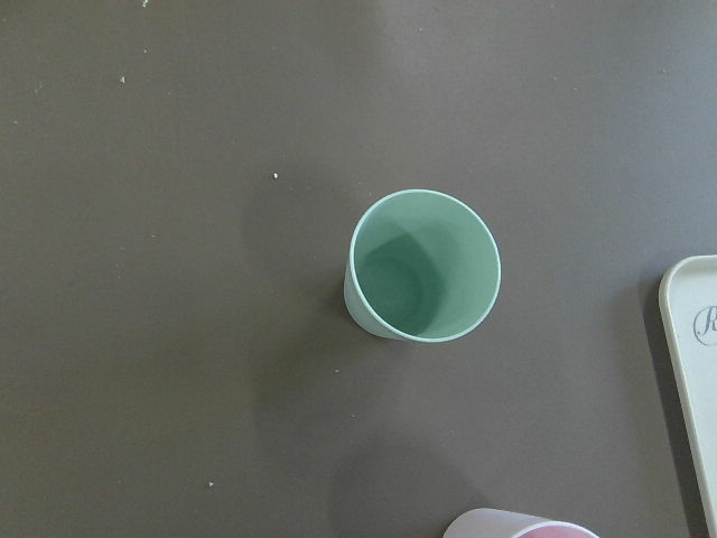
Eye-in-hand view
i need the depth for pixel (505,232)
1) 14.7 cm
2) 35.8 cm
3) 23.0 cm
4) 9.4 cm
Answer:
2) 35.8 cm
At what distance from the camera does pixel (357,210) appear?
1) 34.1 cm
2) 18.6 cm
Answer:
1) 34.1 cm
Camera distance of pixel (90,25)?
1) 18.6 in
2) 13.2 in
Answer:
2) 13.2 in
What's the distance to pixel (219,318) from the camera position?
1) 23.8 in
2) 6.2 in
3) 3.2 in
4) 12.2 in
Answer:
4) 12.2 in
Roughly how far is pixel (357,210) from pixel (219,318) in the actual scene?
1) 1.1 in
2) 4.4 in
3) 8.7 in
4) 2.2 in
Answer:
2) 4.4 in
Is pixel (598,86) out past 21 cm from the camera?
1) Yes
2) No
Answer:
1) Yes
